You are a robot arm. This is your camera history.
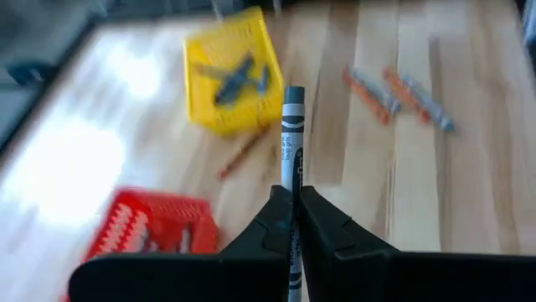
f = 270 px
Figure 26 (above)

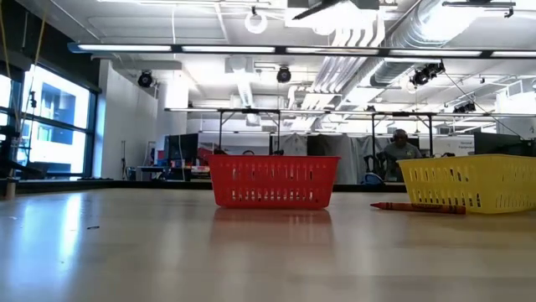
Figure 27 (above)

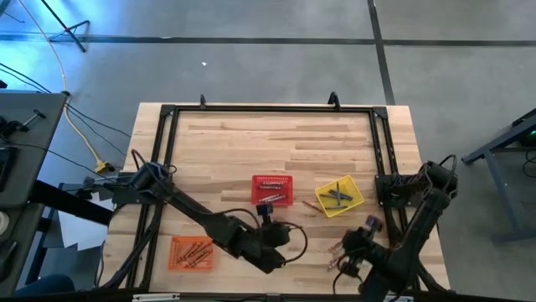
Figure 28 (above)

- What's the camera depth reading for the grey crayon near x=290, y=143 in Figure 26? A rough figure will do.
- 4 in
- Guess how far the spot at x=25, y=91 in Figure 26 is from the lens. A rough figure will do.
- 20 in
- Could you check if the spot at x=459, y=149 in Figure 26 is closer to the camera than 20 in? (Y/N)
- Y
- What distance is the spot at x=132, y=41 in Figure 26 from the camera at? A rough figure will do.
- 21 in
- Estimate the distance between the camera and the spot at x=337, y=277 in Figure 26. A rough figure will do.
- 2 in
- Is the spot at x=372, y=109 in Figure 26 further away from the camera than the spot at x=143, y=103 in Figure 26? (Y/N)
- N
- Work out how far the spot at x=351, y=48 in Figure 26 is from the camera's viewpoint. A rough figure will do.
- 15 in
